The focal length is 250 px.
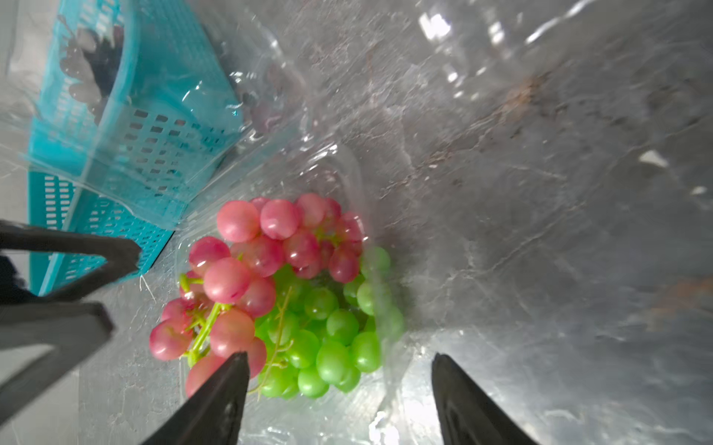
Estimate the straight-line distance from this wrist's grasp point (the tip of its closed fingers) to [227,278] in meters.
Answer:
0.064

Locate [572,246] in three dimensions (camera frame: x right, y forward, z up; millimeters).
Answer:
(106, 115, -10)

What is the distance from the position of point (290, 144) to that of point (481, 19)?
0.499 ft

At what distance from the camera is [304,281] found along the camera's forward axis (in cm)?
15.6

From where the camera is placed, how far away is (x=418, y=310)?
15.1 centimetres

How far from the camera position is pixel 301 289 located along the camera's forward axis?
0.153 metres

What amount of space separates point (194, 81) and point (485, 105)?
20.8 centimetres

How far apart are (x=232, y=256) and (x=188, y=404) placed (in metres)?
0.076

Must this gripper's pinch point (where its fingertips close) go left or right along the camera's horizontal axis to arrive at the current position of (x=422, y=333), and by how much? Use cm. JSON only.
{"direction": "right", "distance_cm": 4.6}

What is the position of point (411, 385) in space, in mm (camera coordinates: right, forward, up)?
(41, 151, -92)

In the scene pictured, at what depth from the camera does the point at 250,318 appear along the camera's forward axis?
123mm

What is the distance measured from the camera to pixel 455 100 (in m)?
0.145

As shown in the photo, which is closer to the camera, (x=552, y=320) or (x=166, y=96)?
(x=552, y=320)

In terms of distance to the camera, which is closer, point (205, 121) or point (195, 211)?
point (205, 121)

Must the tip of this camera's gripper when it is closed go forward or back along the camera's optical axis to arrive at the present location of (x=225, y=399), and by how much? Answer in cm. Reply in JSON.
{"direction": "back", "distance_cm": 2.7}

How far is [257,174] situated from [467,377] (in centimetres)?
22.1

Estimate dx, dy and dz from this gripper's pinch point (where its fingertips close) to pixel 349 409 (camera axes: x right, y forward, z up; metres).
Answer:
(0.004, 0.078, -0.070)

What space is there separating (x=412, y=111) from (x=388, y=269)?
0.095 metres

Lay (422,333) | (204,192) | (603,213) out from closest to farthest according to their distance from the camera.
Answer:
(603,213)
(422,333)
(204,192)

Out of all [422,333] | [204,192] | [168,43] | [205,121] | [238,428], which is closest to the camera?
[238,428]

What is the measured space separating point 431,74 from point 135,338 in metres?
0.494

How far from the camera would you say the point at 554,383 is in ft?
0.379

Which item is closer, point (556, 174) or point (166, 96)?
point (556, 174)

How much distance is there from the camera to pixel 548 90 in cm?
12.3

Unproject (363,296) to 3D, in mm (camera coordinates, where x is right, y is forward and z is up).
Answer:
(11, 140, -38)

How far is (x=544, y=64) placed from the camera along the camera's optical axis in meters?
0.124

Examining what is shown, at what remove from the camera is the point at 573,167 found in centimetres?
11.6
